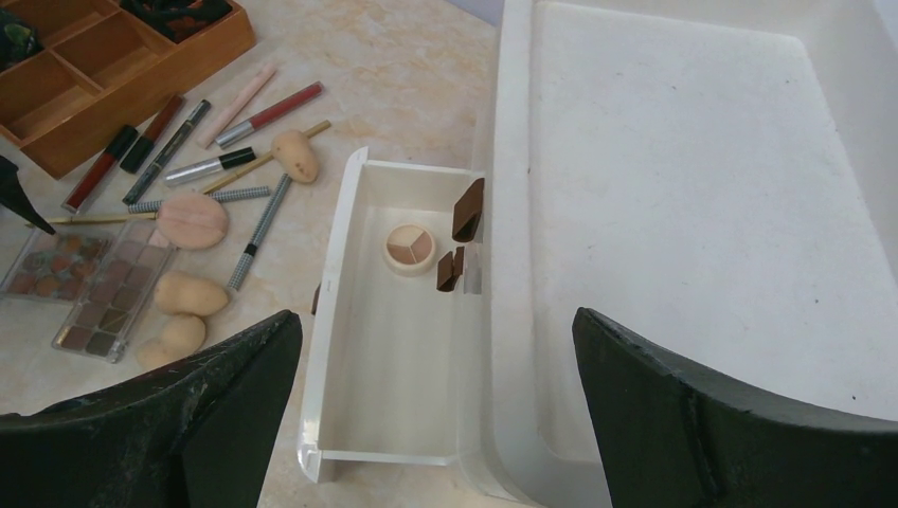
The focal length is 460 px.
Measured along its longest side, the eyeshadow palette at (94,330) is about 12.0 centimetres.
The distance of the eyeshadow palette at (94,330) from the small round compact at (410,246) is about 27.9 centimetres.
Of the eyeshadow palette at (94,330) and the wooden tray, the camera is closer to the eyeshadow palette.
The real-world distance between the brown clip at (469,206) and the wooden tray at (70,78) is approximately 50.7 centimetres.
